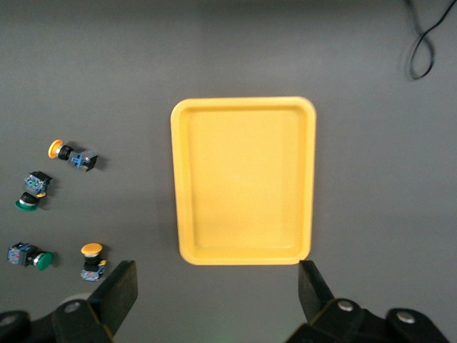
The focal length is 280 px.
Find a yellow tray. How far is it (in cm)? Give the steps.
Pixel: (243, 181)
Edge pixels: (243, 98), (245, 264)
Span in the image = √((245 - 243)² + (264 - 98)²) = 166 px
Physical span ≈ 33.4 cm
Depth = focal length × physical span / span in the image = 280 × 33.4 / 166 = 56.3 cm
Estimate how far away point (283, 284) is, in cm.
61.0
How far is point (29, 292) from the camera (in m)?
0.641
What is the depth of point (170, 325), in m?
0.645
